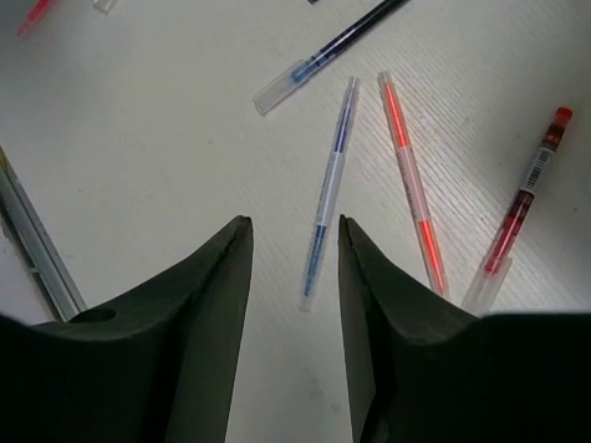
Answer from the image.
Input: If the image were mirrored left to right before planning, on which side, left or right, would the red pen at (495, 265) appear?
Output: left
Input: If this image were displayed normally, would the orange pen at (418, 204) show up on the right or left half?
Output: right
